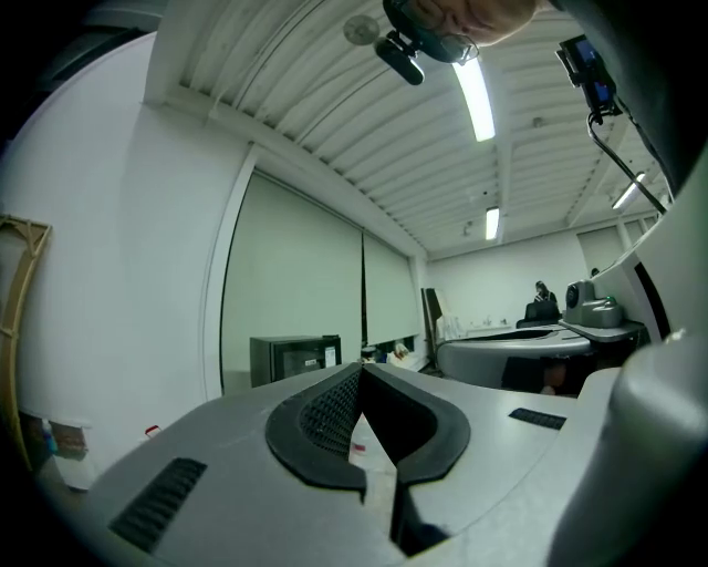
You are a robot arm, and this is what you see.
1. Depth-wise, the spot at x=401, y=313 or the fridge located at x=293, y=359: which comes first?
the fridge located at x=293, y=359
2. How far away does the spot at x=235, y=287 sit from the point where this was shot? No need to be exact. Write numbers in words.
one hundred fifteen centimetres
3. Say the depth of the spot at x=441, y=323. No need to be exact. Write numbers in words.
three hundred thirteen centimetres
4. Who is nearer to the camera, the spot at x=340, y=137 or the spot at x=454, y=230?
the spot at x=340, y=137
